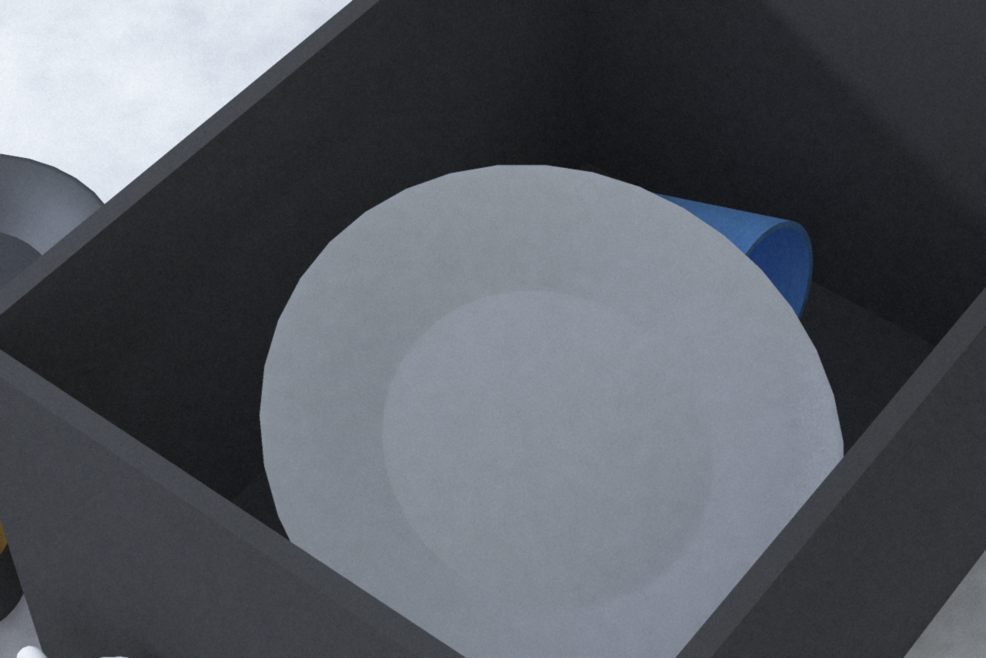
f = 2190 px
The camera is separated from the plate seen at (541, 414) by 921 millimeters.
Looking at the spot at (476, 533) and the spot at (494, 99), what sits nearer the lens is the spot at (476, 533).
Measured from the camera, the spot at (274, 521) is 1011 millimeters away.
From the viewpoint of this photo, the spot at (471, 507) is 896 millimeters away.
